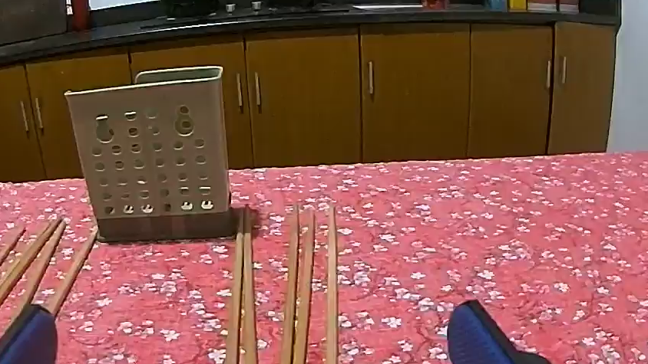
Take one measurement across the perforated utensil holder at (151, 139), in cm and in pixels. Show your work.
Physical size ~ 12.9 cm
Opposite edges: (80, 163), (226, 150)
Apparent size = sqrt((226 - 80)**2 + (163 - 150)**2) = 147 px
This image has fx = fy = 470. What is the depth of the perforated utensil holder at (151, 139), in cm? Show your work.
Depth = focal length * physical size / apparent size = 470 * 12.9 / 147 = 41.2 cm
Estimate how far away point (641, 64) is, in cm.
135.2
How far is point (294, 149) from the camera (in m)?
1.60
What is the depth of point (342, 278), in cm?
34.2
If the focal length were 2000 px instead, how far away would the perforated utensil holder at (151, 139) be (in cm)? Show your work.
Depth = focal length * physical size / apparent size = 2000 * 12.9 / 147 = 175.5 cm
